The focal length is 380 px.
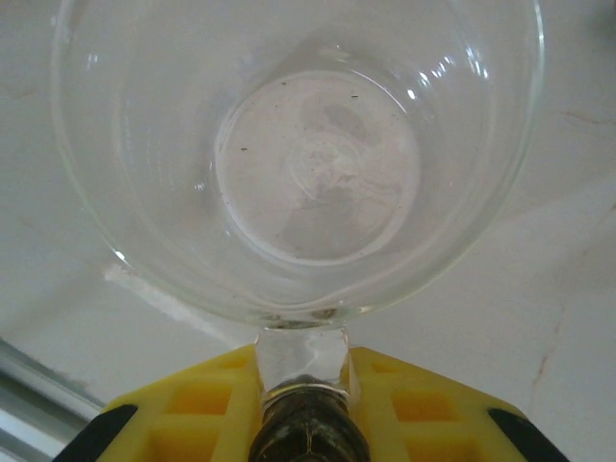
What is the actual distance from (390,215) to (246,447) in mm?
116

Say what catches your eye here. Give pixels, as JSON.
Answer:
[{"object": "glass server", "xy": [318, 184]}]

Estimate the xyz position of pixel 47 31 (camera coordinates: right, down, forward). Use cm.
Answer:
(-11.7, -9.1, 17.0)

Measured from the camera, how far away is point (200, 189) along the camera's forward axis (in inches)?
6.54

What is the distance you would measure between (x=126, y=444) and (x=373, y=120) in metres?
0.14

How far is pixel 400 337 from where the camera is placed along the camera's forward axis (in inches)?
6.54

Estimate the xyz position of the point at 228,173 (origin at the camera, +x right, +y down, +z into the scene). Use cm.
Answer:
(-3.4, -2.5, 16.5)

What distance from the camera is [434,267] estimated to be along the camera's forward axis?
0.536 feet

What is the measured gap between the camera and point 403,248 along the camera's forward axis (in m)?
0.16

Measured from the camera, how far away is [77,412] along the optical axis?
177 millimetres

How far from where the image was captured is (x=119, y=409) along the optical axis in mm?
62

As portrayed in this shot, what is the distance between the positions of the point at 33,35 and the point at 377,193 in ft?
0.56

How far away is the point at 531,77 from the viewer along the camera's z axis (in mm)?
158

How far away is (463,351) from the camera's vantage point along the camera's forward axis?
16.5cm

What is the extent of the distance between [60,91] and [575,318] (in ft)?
0.82
